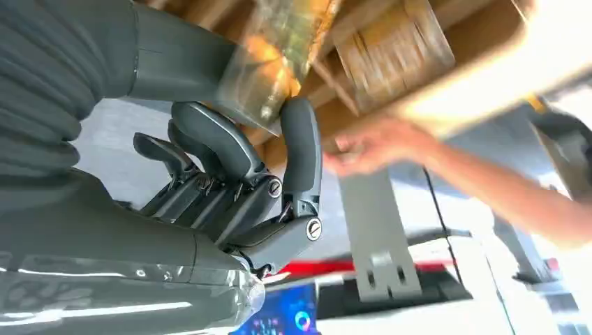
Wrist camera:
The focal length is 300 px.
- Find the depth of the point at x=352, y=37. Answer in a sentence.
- Seen from the camera, the point at x=352, y=37 lies at a depth of 17.6 cm.
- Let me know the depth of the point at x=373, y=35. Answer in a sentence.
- Judging by eye, the point at x=373, y=35 is 17.3 cm from the camera.
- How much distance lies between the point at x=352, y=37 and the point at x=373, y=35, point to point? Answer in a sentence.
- The distance separating the point at x=352, y=37 and the point at x=373, y=35 is roughly 1.2 cm.
